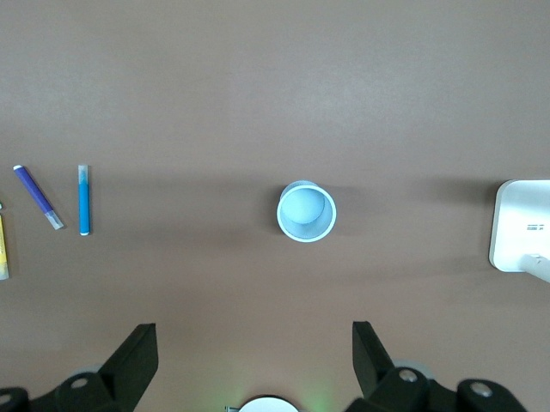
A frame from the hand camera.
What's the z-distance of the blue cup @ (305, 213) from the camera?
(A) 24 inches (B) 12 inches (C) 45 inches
(A)
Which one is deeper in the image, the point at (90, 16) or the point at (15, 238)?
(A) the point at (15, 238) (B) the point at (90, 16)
(A)
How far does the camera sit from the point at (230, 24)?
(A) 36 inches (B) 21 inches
(B)
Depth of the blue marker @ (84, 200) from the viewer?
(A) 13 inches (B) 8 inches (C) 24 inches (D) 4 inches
(C)
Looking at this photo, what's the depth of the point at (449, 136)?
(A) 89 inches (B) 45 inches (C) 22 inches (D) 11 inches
(C)
